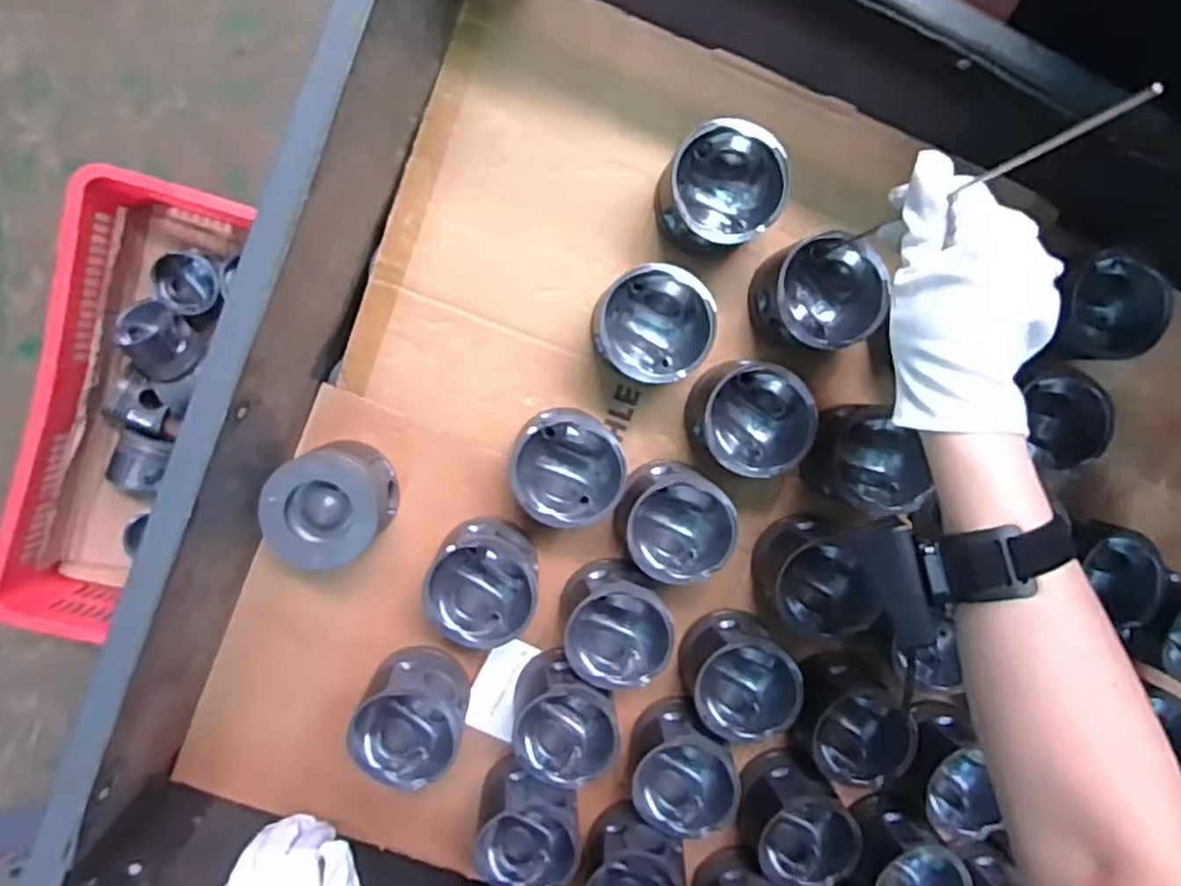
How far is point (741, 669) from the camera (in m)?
0.547
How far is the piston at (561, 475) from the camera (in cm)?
55.9
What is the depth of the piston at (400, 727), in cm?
57.9
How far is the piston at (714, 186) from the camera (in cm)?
53.9
